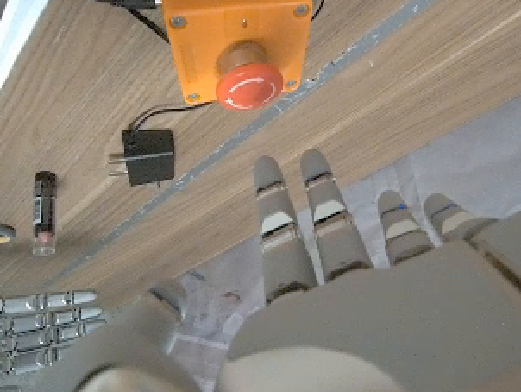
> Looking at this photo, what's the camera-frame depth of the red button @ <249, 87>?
about 21 centimetres
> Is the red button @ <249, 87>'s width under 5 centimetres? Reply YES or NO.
YES
